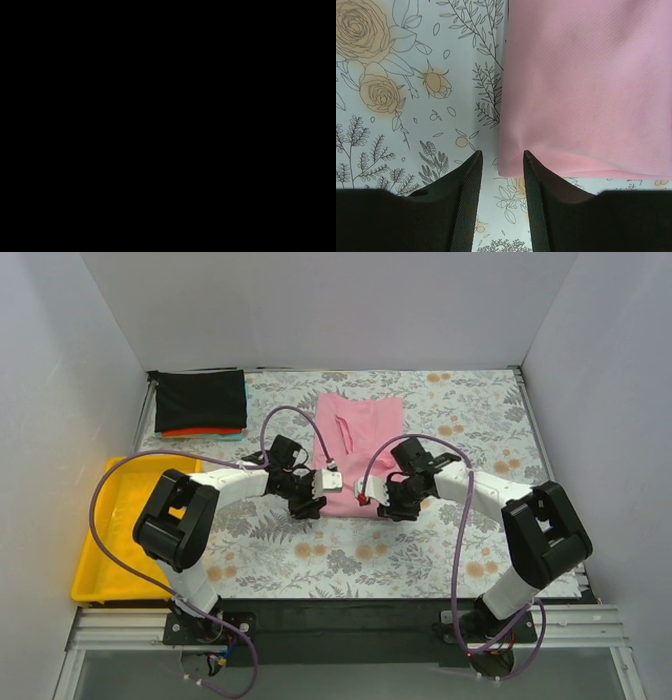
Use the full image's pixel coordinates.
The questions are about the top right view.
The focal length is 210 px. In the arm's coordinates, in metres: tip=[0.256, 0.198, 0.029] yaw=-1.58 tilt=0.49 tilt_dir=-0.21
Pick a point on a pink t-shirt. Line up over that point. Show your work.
Pink t-shirt: at (588, 78)
Spot straight below the gripper: (500, 146)
Error right in the image ≈ 0.063 m
Error up in the image ≈ 0.052 m
Image right, in the arm's axes = (cos(yaw), sin(yaw)) = (cos(-1.58), sin(-1.58)) = (-0.009, -1.000)
Image up, in the arm's axes = (-sin(yaw), cos(yaw)) = (1.000, -0.009)
Move = error right × image right + error up × image up = 0.063 × (-0.009, -1.000) + 0.052 × (1.000, -0.009) = (0.051, -0.063) m
Target = tip + move = (0.256, 0.198) + (0.051, -0.063) = (0.307, 0.135) m
Distance to move = √(0.051² + (-0.063)²) = 0.081 m
Lined up to begin with (within 0.02 m)? 0.081 ≥ 0.02, so no
